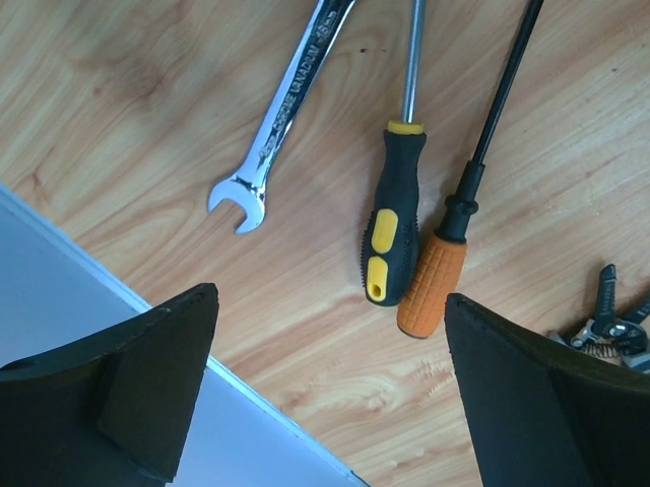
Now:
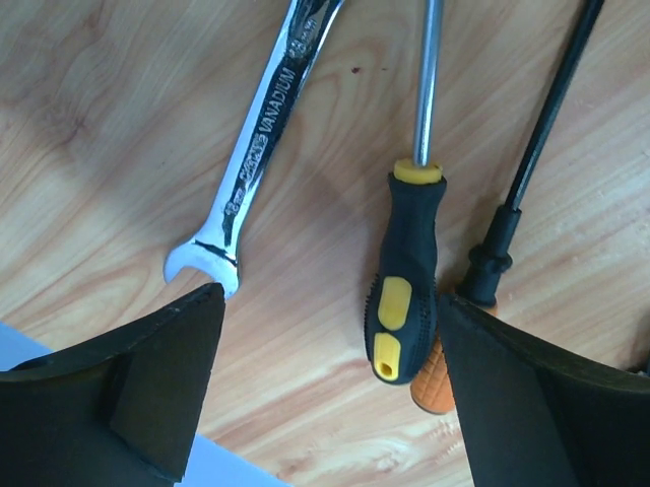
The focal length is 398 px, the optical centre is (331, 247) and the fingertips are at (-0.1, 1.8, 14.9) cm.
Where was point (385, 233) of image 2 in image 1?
[380, 177]
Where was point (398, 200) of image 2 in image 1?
[390, 148]
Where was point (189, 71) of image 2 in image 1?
[243, 45]
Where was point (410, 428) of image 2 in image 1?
[397, 367]
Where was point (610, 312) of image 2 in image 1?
[563, 264]
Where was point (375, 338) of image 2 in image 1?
[368, 263]
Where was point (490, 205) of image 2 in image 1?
[462, 162]
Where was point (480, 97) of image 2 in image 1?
[454, 76]
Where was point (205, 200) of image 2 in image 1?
[245, 145]
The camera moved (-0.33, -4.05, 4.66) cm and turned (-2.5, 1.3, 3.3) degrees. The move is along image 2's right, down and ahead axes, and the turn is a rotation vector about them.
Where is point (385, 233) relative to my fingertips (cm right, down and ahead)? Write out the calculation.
Match in image 1: (380, 177)
Lens distortion: small
With the camera's turn undone = (380, 177) rotated by (2.5, -1.3, -3.3) degrees = (367, 157)
Disparity in y = 157 - 233 = -76 px
Pixels from centre = 157 - 247 = -90 px
Depth = (focal length · move down - pixels from centre · move ahead) / disparity = (398 · (-4.05) - (-90) · 4.66) / (-76) = (-1611.9 - (-419.4)) / (-76) = -1192.5 / (-76) = 15.7 cm
Right of the camera = (x - centre x) · depth / focal length = (385 - 331) · 15.7 / 398 = 2.1 cm
Down from the camera = (y - centre y) · depth / focal length = (233 - 247) · 15.7 / 398 = -0.6 cm
Offset = (right, down, depth) - fingertips = (2.1, -0.6, 15.7) - (-0.1, 1.8, 14.9) = (2.2, -2.4, 0.8) cm
Between the fingers? no
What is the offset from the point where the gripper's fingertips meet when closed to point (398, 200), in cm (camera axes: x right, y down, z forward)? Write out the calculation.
Match in image 1: (390, 148)
Lens distortion: small
With the camera's turn undone = (390, 148) rotated by (2.5, -1.3, -3.3) degrees = (375, 127)
Disparity in y = 127 - 200 = -73 px
Pixels from centre = 127 - 247 = -120 px
Depth = (focal length · move down - pixels from centre · move ahead) / disparity = (398 · (-4.05) - (-120) · 4.66) / (-73) = (-1611.9 - (-559.2)) / (-73) = -1052.7 / (-73) = 14.4 cm
Right of the camera = (x - centre x) · depth / focal length = (398 - 331) · 14.4 / 398 = 2.4 cm
Down from the camera = (y - centre y) · depth / focal length = (200 - 247) · 14.4 / 398 = -1.7 cm
Offset = (right, down, depth) - fingertips = (2.4, -1.7, 14.4) - (-0.1, 1.8, 14.9) = (2.5, -3.5, -0.5) cm
Between the fingers? no
